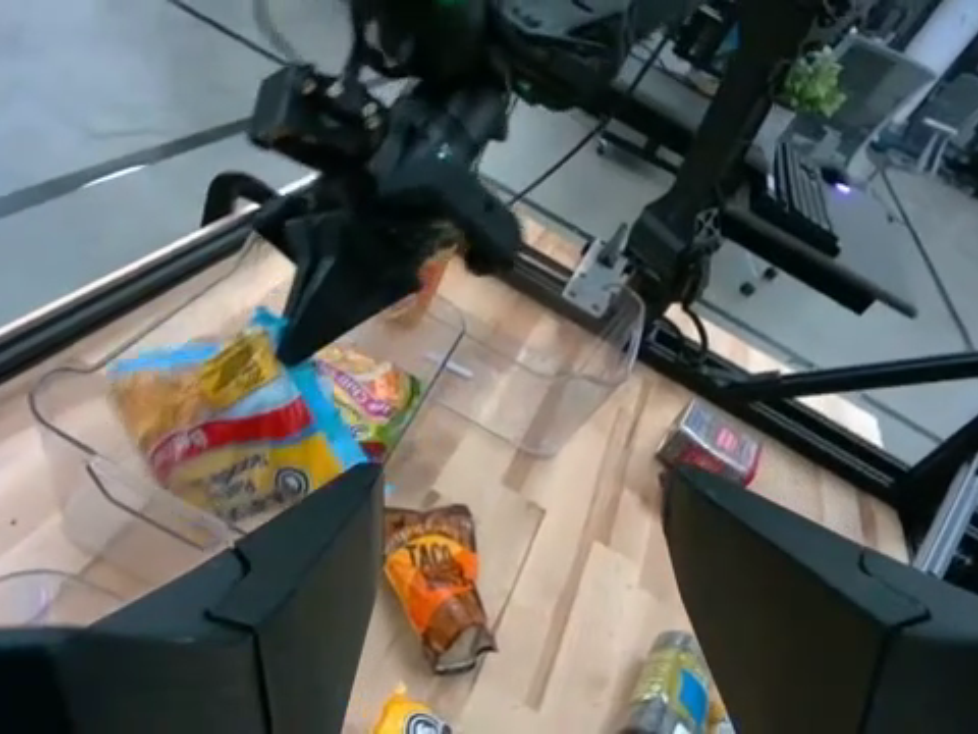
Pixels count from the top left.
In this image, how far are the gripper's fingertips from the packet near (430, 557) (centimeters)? 35.1
